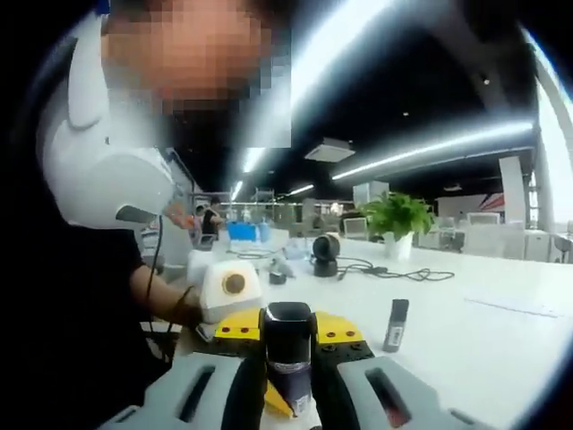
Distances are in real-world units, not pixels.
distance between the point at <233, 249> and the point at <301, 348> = 42.2 in
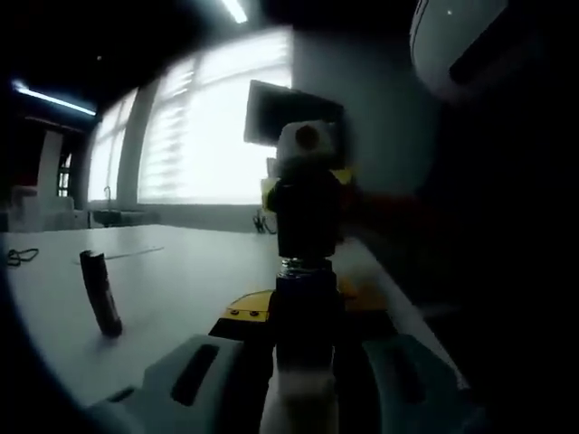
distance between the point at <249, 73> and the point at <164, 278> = 68.4 in
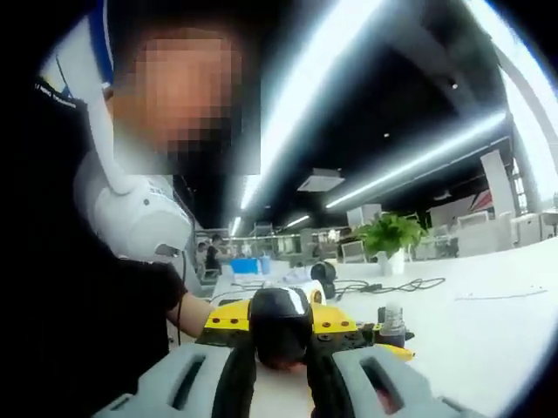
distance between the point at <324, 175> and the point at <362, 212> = 63.3 in
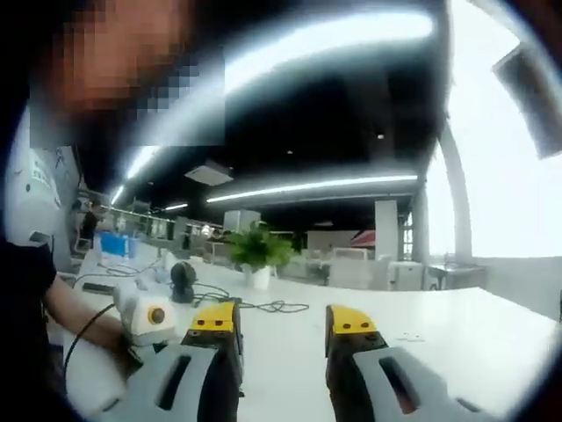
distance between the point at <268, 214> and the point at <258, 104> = 139.0 in
